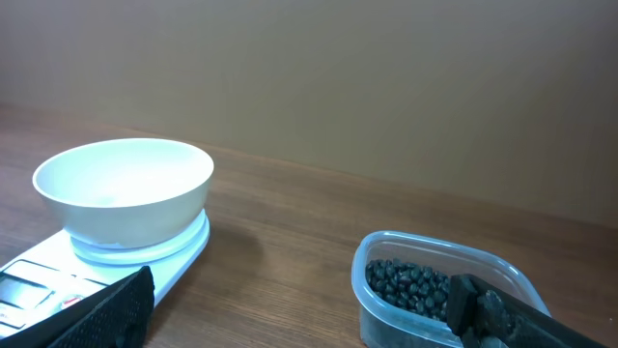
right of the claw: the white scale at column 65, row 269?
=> no
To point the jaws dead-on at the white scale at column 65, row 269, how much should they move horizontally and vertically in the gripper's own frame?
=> 23.3 cm left, 13.7 cm down
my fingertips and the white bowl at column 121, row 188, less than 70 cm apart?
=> yes
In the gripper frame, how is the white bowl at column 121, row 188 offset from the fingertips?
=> 23.4 cm left, 10.8 cm down, 27.4 cm forward
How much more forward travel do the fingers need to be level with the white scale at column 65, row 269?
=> 16.0 cm
